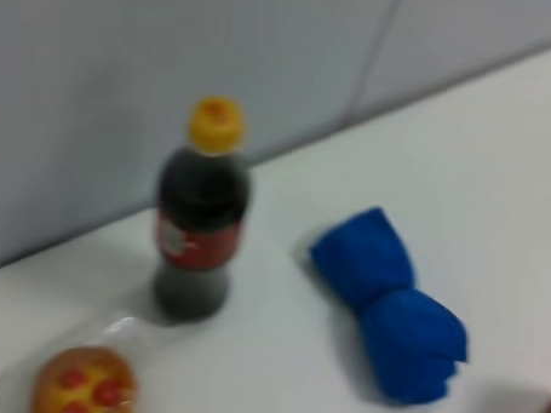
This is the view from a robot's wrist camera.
Of the spot at <197, 70> and the cola bottle at <205, 212>, which lies nearer to the camera? Return JSON.
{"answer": "cola bottle at <205, 212>"}
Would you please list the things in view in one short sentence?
There is a dark bottle with a yellow cap and red label, a bundled blue cloth-like item, and a round pizza-like item on a white surface.
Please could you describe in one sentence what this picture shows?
The slightly blurry picture shows a white surface against a pale grey wall or panel, with a bottle of dark drink, a blue cloth-like bundle pinched in the middle, and part of a round item that looks like a small pizza.
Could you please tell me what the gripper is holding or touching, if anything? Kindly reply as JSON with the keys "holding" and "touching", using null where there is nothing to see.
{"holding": null, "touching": null}
